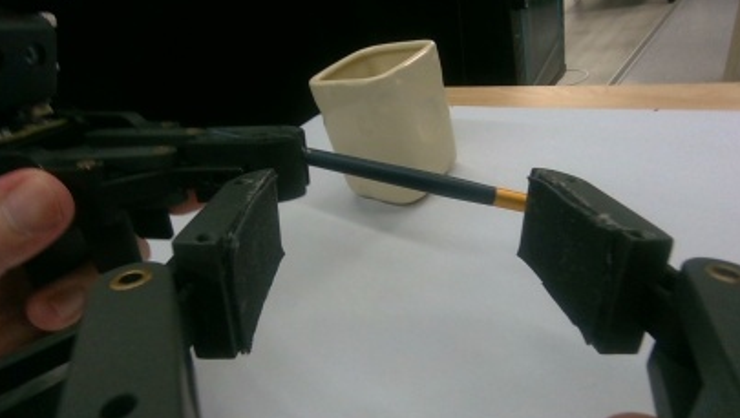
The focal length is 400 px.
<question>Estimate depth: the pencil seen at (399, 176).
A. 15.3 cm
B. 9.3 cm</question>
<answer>A</answer>
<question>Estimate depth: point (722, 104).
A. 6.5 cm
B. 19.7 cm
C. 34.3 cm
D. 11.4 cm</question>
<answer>C</answer>
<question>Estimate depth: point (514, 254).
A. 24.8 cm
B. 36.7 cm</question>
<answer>A</answer>
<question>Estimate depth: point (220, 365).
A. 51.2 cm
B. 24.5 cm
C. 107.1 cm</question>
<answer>B</answer>
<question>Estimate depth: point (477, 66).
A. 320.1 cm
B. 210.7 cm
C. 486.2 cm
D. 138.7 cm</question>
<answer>D</answer>
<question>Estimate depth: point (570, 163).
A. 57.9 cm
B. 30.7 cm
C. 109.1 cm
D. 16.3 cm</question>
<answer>B</answer>
